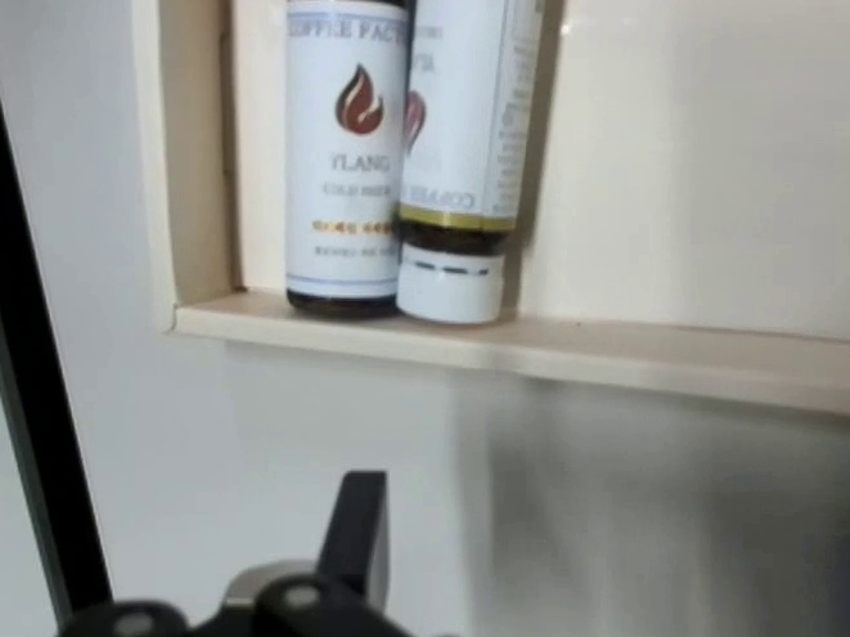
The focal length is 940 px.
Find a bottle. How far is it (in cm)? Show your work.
Location: (346, 10)
Endpoints: (286, 125), (400, 127)
Size in the image = sqrt((400 - 286)^2 + (127 - 125)^2) = 114 px
Actual size ≈ 2.3 cm
Depth = focal length * actual size / size in the image = 940 * 2.3 / 114 = 19.0 cm
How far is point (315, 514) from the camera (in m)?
0.234
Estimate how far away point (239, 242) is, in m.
0.217
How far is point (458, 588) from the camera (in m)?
0.232
